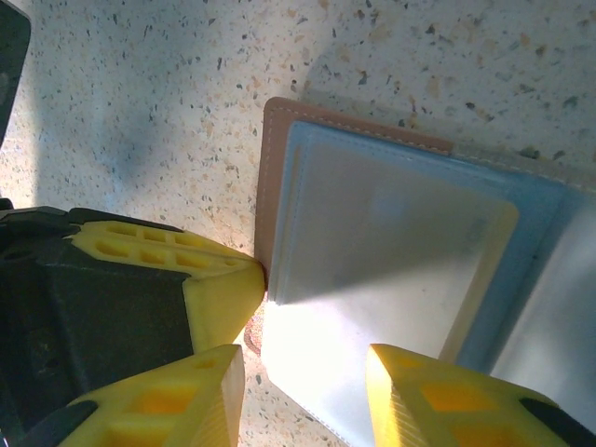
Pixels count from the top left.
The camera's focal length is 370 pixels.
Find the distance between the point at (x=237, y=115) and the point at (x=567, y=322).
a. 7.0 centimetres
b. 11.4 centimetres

b

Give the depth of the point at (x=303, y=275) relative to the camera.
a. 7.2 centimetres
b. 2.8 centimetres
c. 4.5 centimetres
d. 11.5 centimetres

d

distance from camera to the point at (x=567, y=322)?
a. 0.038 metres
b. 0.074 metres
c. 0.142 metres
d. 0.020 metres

b

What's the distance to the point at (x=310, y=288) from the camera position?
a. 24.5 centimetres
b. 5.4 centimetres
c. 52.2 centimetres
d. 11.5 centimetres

d

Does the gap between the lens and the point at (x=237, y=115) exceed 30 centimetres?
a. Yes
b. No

b

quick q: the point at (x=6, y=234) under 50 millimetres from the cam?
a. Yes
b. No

b

